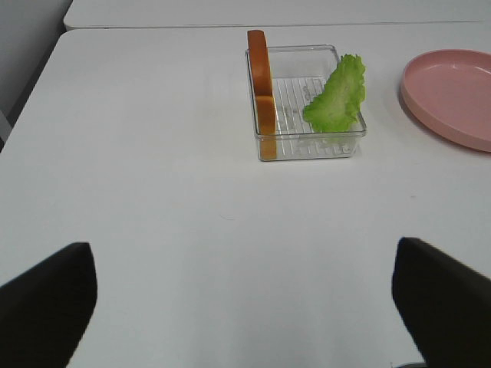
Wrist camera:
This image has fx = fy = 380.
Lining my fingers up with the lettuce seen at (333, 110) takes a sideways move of 128 mm right.
